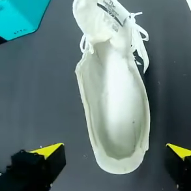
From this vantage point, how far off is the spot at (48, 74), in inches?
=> 11.3 in
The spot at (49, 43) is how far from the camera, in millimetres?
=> 305 mm
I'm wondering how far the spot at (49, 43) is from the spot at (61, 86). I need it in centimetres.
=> 12.0 cm
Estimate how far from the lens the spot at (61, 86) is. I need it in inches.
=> 10.7 in
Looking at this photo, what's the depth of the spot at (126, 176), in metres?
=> 0.212 m
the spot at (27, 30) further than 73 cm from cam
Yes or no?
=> no
